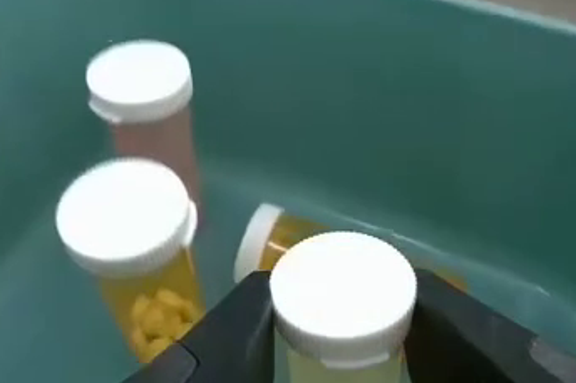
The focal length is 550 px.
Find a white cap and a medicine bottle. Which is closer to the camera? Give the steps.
White cap: pixel (342, 276), depth ≈ 9.1 cm
Medicine bottle: pixel (138, 72), depth ≈ 13.4 cm
Compare the depths: 9.1 < 13.4
Answer: white cap
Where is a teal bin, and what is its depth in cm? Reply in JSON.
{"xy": [573, 166], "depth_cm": 13.9}
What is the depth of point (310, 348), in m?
0.087
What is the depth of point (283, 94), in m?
0.166
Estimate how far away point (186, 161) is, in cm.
15.5
